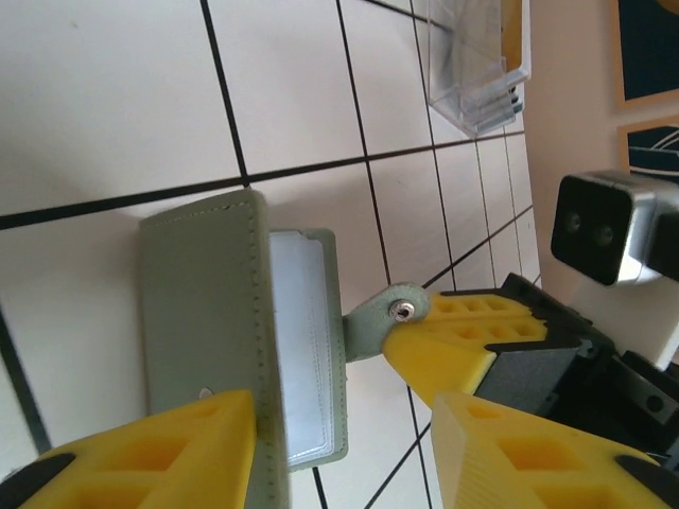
### distance camera the spot at pixel <473, 73>
[A] 18.2 centimeters
[B] 32.2 centimeters
B

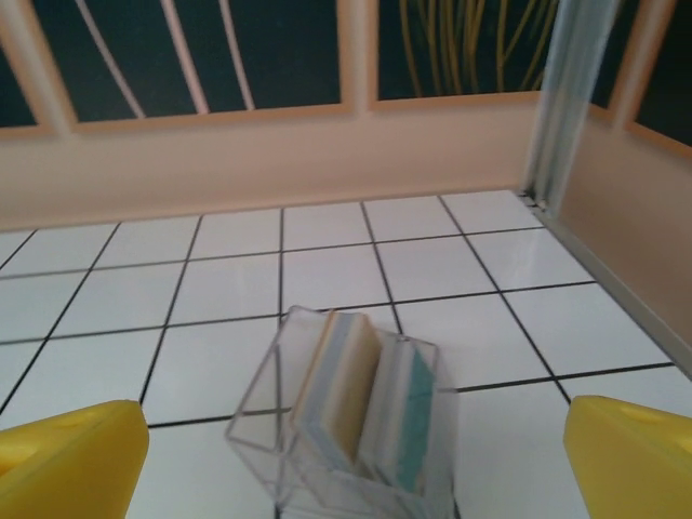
### distance camera the spot at pixel <39, 241>
[A] 105.8 centimeters
[B] 49.3 centimeters
[C] 10.7 centimeters
[D] 23.0 centimeters
B

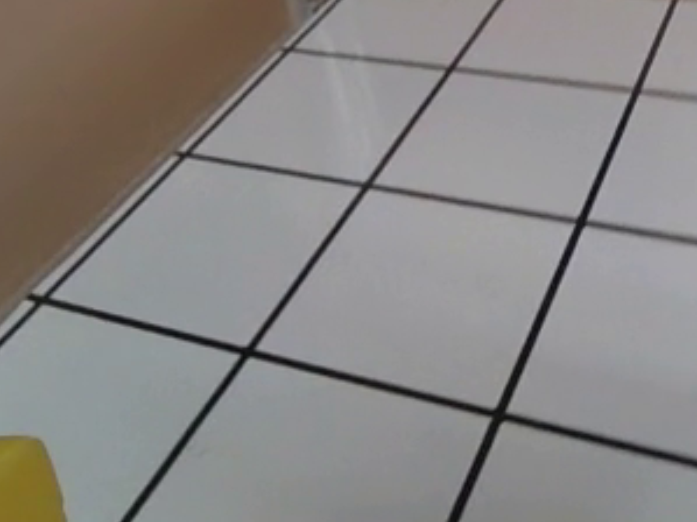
### distance camera the spot at pixel <670, 152>
[A] 27.9 centimeters
[B] 39.5 centimeters
B

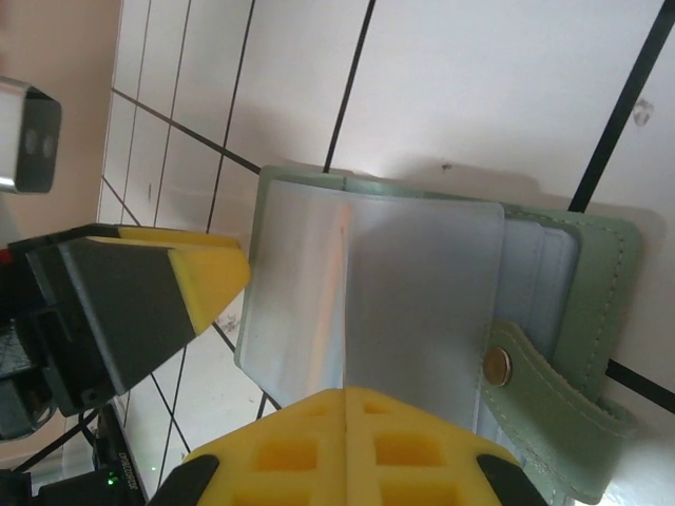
### distance camera the spot at pixel <288, 362>
[A] 28.4 centimeters
[B] 77.2 centimeters
[C] 17.2 centimeters
[D] 46.8 centimeters
C

